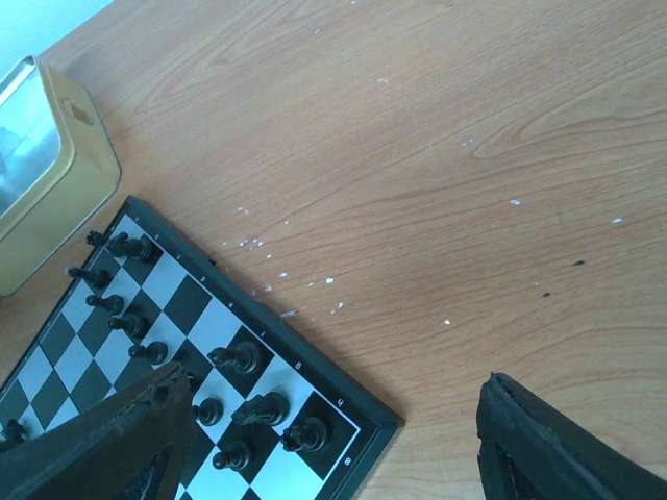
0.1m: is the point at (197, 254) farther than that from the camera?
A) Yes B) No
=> A)
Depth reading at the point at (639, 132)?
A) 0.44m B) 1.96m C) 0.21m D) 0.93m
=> C)
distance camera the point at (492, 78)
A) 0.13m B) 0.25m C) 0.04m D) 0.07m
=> B)
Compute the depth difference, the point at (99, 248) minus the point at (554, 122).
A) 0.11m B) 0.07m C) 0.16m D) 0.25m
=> A)
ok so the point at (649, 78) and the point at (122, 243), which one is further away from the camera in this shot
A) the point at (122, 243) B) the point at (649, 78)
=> A)
